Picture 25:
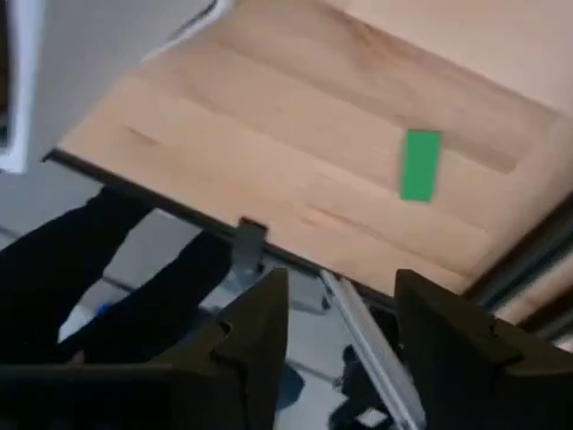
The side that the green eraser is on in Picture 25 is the right.
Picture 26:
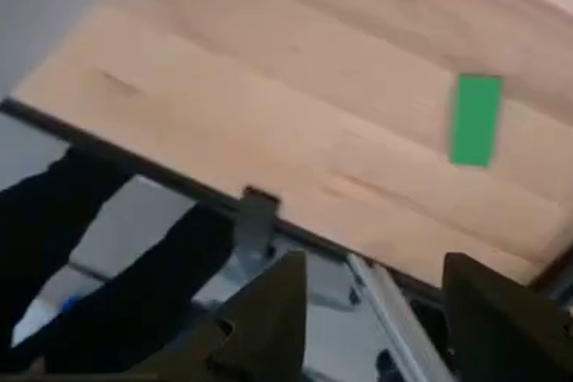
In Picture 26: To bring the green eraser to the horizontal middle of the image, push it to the left.
